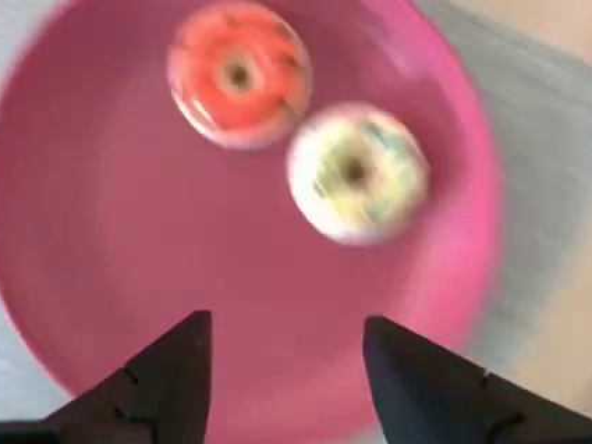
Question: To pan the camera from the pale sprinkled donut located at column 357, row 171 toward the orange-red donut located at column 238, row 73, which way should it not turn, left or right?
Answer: Right

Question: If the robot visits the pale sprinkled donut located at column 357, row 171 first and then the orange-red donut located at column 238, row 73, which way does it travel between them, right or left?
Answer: Left

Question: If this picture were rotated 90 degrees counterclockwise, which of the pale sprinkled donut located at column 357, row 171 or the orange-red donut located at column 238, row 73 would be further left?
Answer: The orange-red donut

